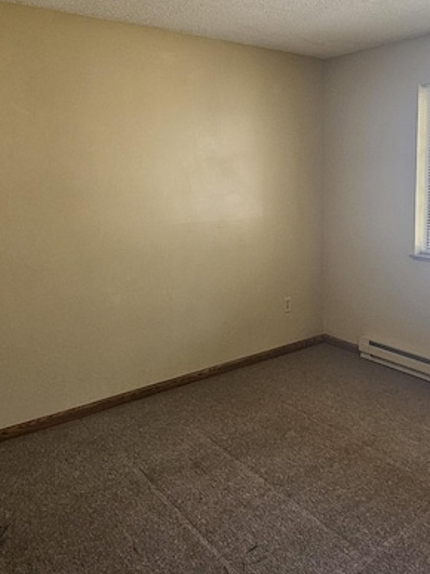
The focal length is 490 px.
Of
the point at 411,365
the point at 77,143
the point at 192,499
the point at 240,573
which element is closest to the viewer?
the point at 240,573

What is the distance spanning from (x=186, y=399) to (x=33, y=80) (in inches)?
79.7

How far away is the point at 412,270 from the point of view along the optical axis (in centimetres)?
322

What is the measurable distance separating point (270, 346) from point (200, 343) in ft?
2.07

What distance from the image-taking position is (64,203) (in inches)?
109

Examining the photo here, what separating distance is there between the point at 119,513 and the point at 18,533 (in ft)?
1.24

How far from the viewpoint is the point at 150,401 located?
3192 millimetres

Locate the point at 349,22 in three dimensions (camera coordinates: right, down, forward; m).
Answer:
(0.79, -1.56, 2.63)

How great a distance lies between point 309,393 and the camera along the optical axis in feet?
10.3

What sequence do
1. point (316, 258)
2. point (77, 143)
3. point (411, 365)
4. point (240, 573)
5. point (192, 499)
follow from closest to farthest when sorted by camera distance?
point (240, 573) < point (192, 499) < point (77, 143) < point (411, 365) < point (316, 258)

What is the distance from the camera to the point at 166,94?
9.69 feet

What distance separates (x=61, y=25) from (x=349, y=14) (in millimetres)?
1561

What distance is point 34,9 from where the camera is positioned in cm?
249

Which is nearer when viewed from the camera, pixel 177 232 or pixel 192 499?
pixel 192 499

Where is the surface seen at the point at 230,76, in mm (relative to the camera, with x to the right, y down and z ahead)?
(118, -1444, 3171)

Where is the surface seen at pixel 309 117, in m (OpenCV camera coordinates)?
(0.75, -1.33, 3.61)

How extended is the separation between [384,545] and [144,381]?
177 centimetres

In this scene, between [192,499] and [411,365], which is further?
[411,365]

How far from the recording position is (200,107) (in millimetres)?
3096

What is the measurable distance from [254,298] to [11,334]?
1619 millimetres

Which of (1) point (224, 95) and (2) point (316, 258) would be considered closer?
(1) point (224, 95)

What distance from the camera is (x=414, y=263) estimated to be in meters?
3.21

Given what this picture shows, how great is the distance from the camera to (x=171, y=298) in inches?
128
